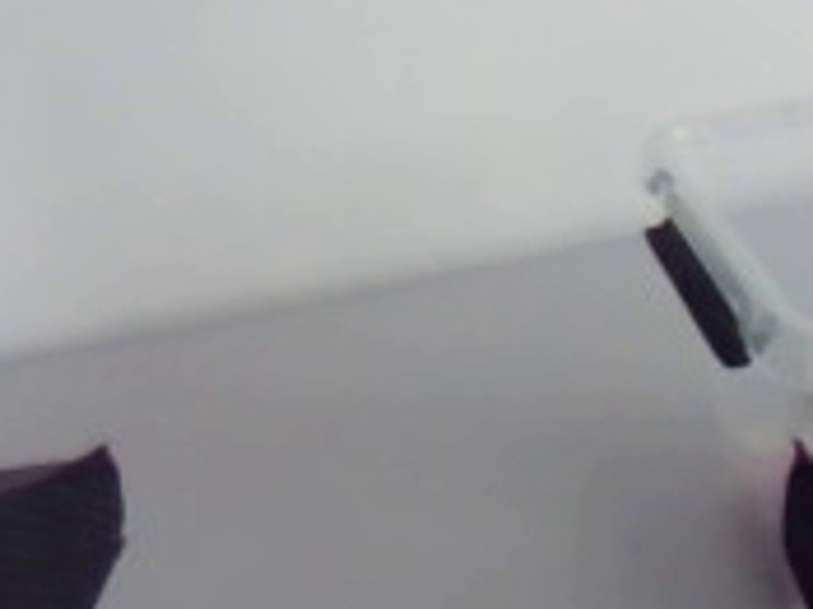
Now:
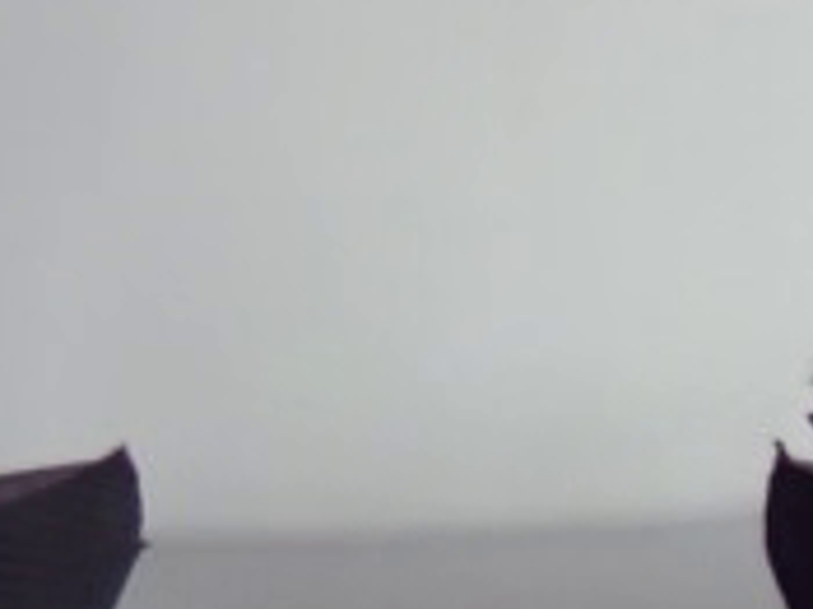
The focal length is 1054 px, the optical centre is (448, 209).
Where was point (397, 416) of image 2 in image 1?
[180, 189]
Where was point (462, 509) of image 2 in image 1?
[270, 277]
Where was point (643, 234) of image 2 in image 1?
out of view
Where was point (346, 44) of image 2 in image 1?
out of view
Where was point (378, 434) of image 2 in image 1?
[163, 212]
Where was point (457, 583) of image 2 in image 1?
[273, 382]
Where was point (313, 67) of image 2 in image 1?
out of view
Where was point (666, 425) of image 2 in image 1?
[483, 158]
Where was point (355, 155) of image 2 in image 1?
out of view
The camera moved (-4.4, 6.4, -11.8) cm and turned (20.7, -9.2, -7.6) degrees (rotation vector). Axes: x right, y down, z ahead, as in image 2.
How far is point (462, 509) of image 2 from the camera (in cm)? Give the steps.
Same point in image 1: (270, 277)
Lens distortion: too large to triangulate
Depth by eye: about 80.7 cm
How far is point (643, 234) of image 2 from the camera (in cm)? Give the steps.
Same point in image 1: out of view, so can't triangulate
Depth by eye: about 79.1 cm
